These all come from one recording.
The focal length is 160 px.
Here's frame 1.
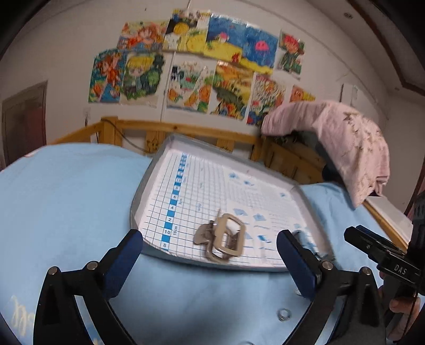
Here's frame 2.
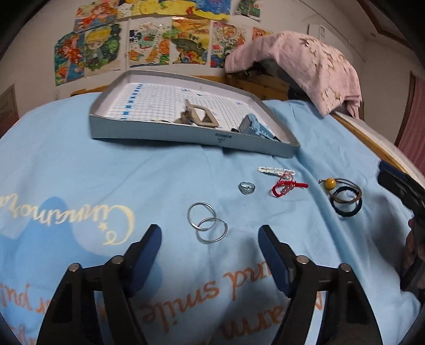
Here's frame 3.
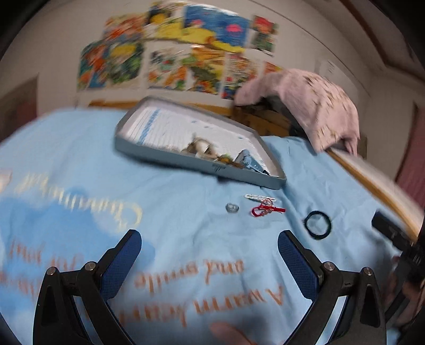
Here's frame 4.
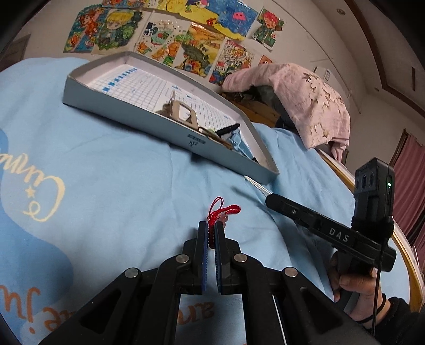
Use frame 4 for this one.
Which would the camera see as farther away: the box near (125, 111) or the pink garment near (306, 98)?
pink garment
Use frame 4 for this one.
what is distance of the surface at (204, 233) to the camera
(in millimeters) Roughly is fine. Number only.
103
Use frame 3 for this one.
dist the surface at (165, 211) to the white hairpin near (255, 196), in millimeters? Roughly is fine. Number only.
164
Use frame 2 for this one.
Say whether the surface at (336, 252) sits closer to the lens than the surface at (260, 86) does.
Yes
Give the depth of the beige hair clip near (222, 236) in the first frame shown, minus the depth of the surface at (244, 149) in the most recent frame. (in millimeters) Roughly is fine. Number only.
-71
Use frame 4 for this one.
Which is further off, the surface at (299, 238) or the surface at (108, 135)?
surface at (299, 238)
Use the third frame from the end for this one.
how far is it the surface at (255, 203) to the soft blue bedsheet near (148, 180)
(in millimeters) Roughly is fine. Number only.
123
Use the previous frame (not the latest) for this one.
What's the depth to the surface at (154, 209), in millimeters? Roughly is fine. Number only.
196
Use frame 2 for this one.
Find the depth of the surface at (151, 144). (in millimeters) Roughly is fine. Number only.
206
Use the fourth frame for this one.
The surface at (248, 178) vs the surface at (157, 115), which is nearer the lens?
surface at (157, 115)
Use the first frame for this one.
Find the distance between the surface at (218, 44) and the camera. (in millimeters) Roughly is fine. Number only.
747
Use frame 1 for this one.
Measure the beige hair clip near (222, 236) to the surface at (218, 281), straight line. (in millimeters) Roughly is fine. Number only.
58
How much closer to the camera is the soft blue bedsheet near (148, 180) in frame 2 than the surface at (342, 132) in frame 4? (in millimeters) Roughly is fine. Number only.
364
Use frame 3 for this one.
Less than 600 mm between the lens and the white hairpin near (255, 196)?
Yes
